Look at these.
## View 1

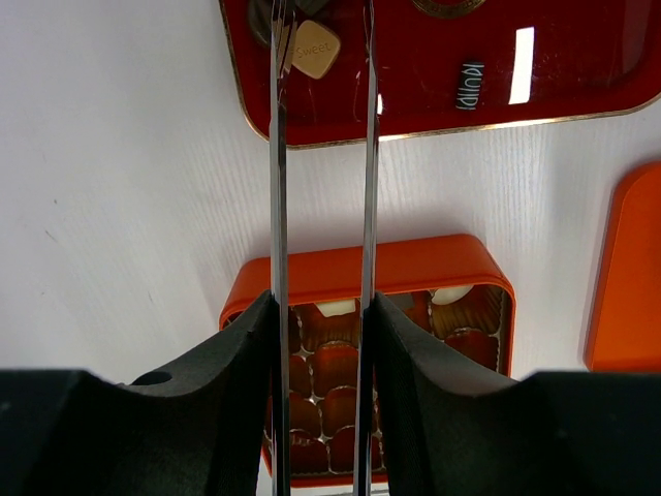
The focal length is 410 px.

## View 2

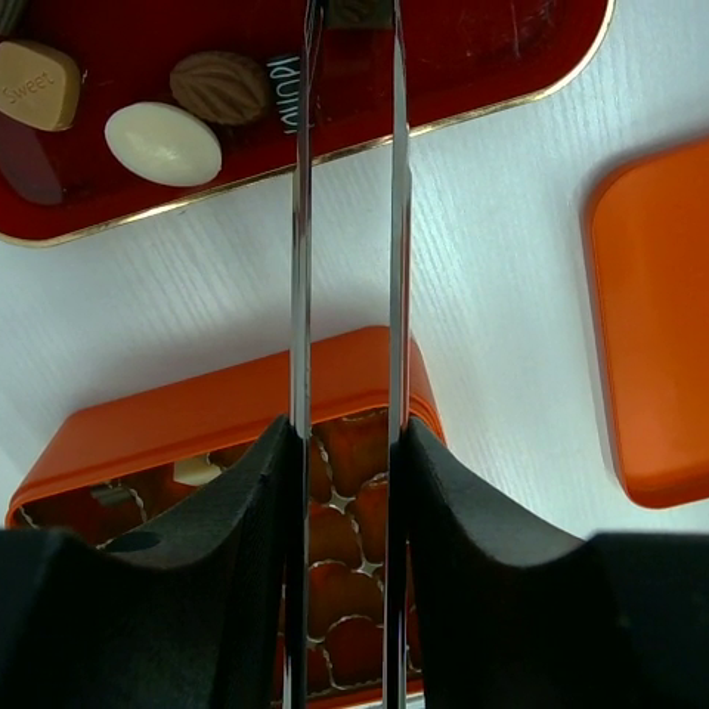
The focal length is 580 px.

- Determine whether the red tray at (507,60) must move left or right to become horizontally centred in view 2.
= left
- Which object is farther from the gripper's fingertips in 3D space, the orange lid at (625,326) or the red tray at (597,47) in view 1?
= orange lid
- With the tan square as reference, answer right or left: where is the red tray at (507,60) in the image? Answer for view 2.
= right
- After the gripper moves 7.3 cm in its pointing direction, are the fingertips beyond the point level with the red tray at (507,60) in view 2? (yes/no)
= No.
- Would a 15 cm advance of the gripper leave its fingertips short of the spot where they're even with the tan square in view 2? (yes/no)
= No.
